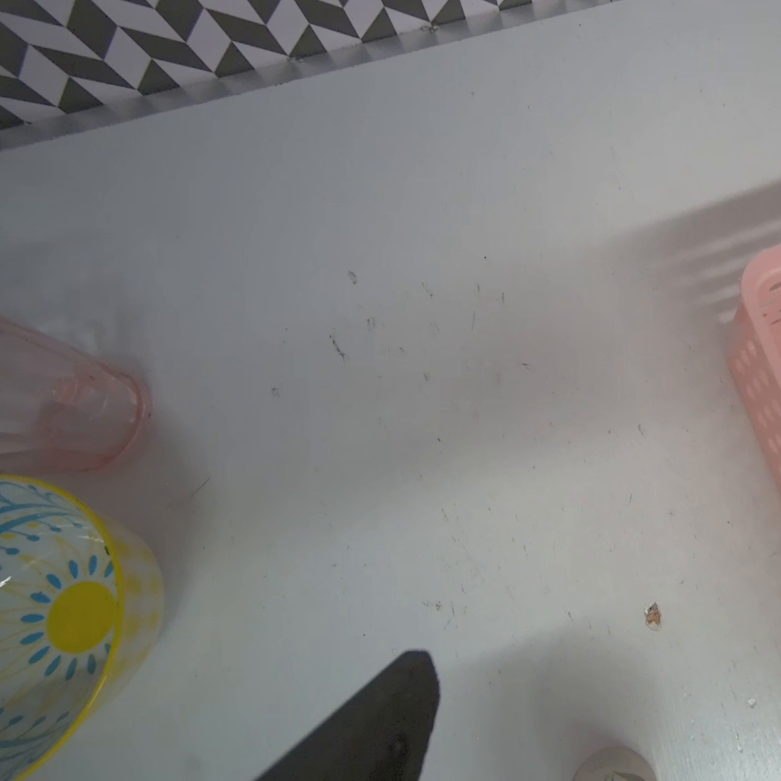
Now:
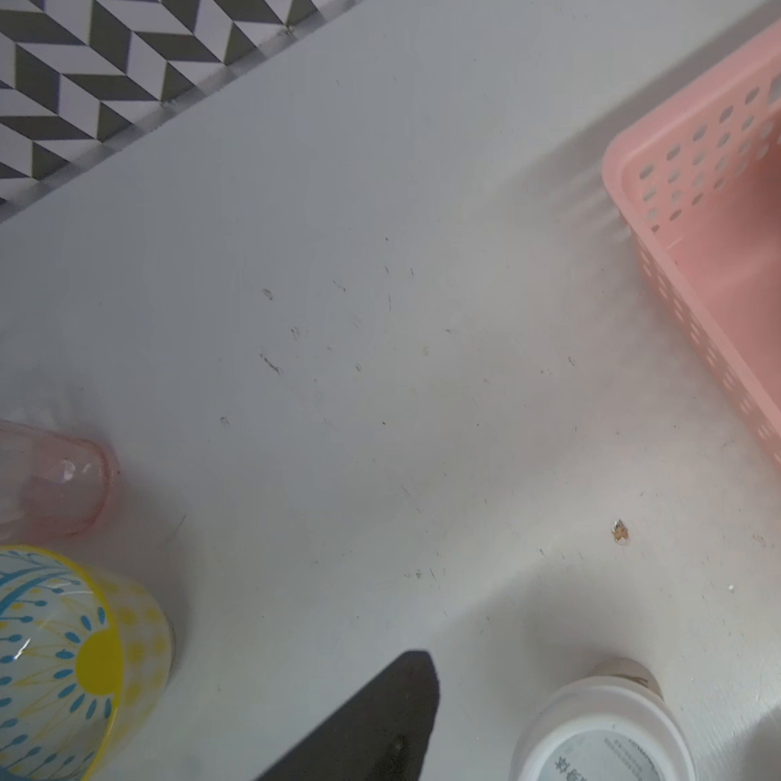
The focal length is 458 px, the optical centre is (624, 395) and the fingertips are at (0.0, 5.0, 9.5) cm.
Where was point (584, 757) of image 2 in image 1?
out of view
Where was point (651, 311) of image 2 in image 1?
[728, 403]
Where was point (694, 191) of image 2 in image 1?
out of view
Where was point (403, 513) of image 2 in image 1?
[437, 537]
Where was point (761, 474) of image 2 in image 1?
out of view
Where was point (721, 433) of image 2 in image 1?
[773, 542]
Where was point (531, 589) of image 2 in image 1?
[550, 652]
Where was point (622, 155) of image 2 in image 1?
[766, 268]
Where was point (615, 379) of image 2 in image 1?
[680, 459]
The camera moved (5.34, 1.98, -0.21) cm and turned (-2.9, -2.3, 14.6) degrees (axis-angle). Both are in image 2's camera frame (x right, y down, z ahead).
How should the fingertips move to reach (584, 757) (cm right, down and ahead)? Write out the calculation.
In image 1: out of view, so can't triangulate
Depth ≈ 17.1 cm
Right of the camera ≈ -1.6 cm
Down from the camera ≈ 12.7 cm
Offset = (right, down, depth) - fingertips = (-1.6, 12.7, 17.1) - (0.0, 5.0, 9.5) = (-1.6, 7.7, 7.6) cm
If I closed now, would that point be between the fingertips? no
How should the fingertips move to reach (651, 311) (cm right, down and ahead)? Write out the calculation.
In image 1: (728, 403)
Lens distortion: small
With the camera's turn undone = (728, 403) rotated by (2.9, 2.3, -14.6) degrees = (743, 351)
Disparity in x = 743 - 651 = 92 px
Pixels from centre = 743 - 624 = 119 px
Depth = (focal length * move right - pixels from centre * move ahead) / disparity = (458 * 5.34 - 119 * (-0.21)) / 92 = (2445.72 - (-24.99)) / 92 = 2470.71 / 92 = 26.9 cm
Right of the camera ≈ 1.6 cm
Down from the camera ≈ -4.6 cm
Offset = (right, down, depth) - fingertips = (1.6, -4.6, 26.9) - (0.0, 5.0, 9.5) = (1.6, -9.6, 17.4) cm
If I closed now, would that point be between the fingertips? no
